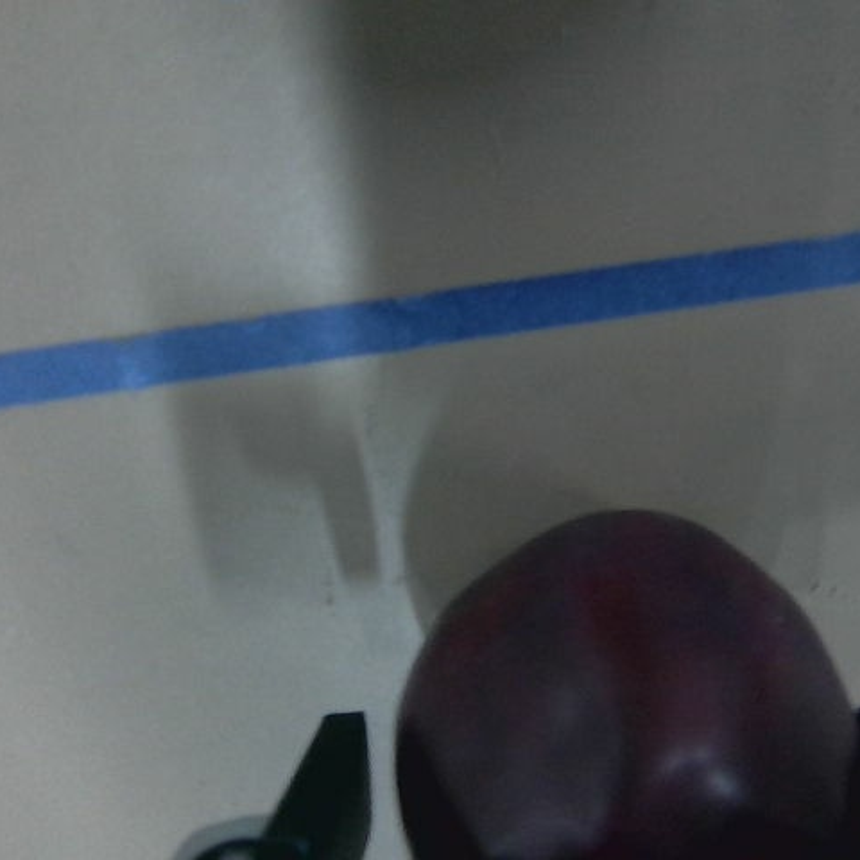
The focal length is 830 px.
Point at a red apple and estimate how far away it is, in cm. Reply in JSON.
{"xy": [620, 694], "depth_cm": 12.0}
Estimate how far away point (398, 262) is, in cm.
14.0
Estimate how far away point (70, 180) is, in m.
0.129
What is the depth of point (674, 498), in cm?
16.5
